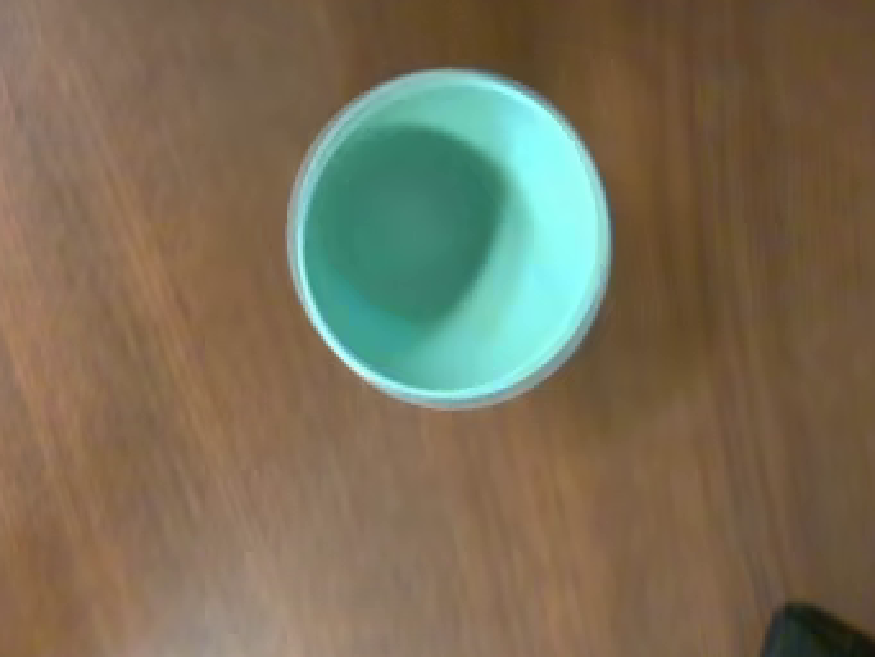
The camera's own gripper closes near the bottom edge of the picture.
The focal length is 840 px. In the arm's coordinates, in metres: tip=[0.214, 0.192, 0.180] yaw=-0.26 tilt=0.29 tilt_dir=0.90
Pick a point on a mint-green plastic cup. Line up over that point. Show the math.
Mint-green plastic cup: at (447, 204)
Where the gripper would land: (304, 349)
Error right in the picture ≈ 0.047 m
Error up in the picture ≈ 0.049 m
Picture right, in the arm's axes = (cos(yaw), sin(yaw)) = (cos(-0.26), sin(-0.26)) = (0.966, -0.257)
Picture up, in the arm's axes = (-sin(yaw), cos(yaw)) = (0.257, 0.966)
Move = error right × picture right + error up × picture up = 0.047 × (0.966, -0.257) + 0.049 × (0.257, 0.966) = (0.058, 0.035) m
Target = tip + move = (0.214, 0.192) + (0.058, 0.035) = (0.272, 0.227) m
Distance to move = √(0.058² + 0.035²) = 0.068 m
Lined up before the move (within 0.02 m)? 0.068 ≥ 0.02, so no
